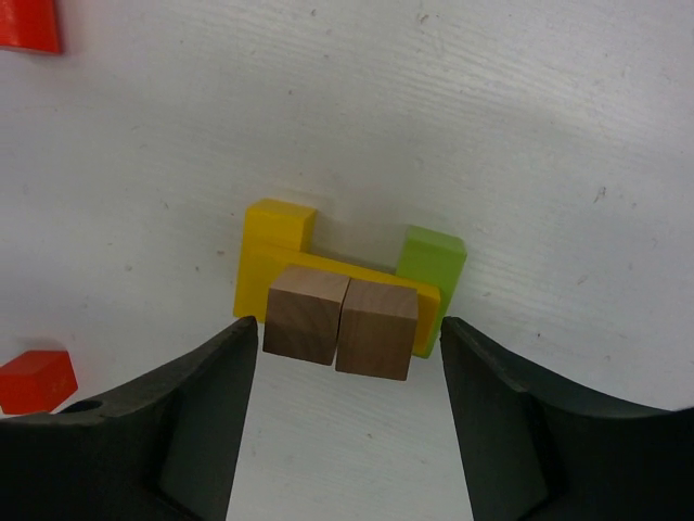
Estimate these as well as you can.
[request] From the viewpoint of someone looking back toward the camera, is the red block at (37, 380) right of the green block at (432, 257)?
[reply] Yes
[request] Suppose a coordinate system puts the green block at (432, 257) at a lower x than the yellow wooden block at (278, 223). Toward which image side, left or right, does x increase?
[reply] Left
[request] Suppose the red block at (37, 380) is moved to where the yellow wooden block at (278, 223) now sits. Which way does it go in the image, left or right?
[reply] Right
